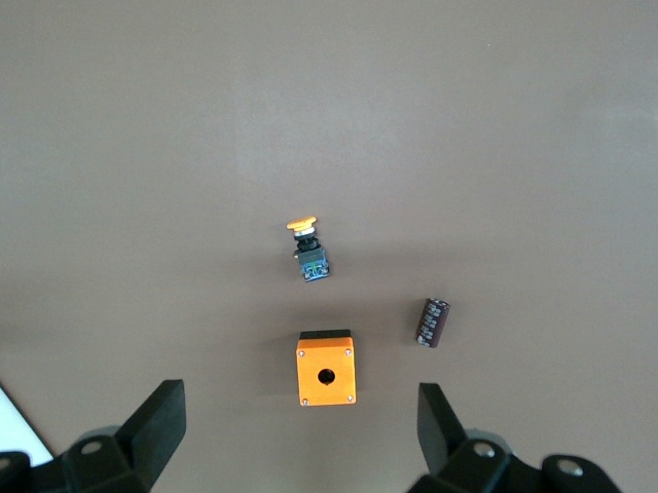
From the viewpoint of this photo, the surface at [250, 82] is 51cm away.
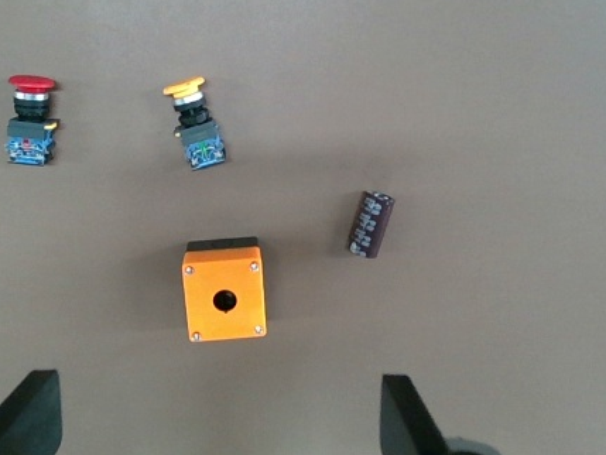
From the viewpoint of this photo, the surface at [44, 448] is 14cm away.
